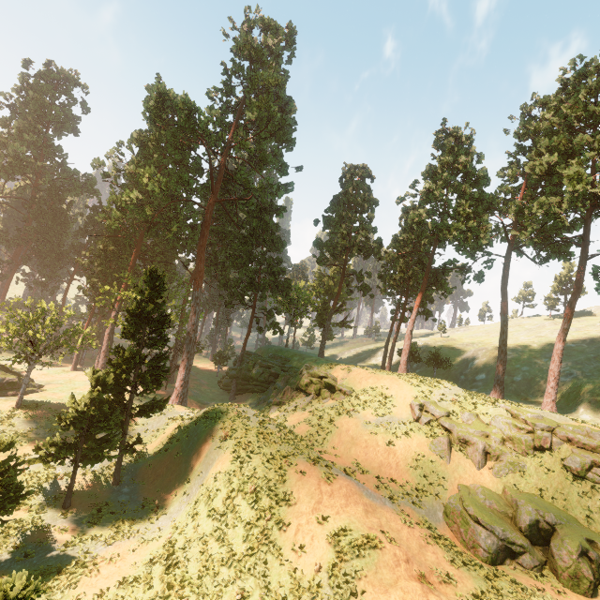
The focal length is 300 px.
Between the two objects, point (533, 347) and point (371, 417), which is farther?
point (533, 347)

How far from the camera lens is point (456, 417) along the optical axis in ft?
84.6

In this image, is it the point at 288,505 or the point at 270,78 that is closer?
the point at 288,505

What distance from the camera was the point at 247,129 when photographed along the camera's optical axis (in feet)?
136

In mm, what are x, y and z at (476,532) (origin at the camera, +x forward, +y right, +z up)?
(17359, 10226, -13481)

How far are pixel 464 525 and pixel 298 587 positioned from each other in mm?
11181

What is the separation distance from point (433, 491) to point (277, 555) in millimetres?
12628

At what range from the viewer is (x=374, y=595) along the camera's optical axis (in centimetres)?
1240

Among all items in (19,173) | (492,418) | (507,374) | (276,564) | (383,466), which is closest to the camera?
(276,564)

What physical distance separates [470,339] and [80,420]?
59.9 meters

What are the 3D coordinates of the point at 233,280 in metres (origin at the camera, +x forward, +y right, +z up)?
(45.19, -9.96, 2.89)

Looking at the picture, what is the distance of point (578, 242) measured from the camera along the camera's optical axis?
3148cm

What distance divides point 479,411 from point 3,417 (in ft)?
134

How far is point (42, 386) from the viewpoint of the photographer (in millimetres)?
36156

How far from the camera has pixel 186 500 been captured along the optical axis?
793 inches

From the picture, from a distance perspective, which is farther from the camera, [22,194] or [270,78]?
[22,194]

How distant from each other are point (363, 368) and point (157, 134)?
130ft

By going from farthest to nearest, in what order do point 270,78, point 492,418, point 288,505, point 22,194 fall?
1. point 22,194
2. point 270,78
3. point 492,418
4. point 288,505

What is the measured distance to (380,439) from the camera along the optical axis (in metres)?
24.5

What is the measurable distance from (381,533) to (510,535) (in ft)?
25.7

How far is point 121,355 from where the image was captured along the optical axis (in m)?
22.3

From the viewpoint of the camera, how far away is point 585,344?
40.9m

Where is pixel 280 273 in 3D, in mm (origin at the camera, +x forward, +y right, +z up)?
(42812, -2743, 3813)
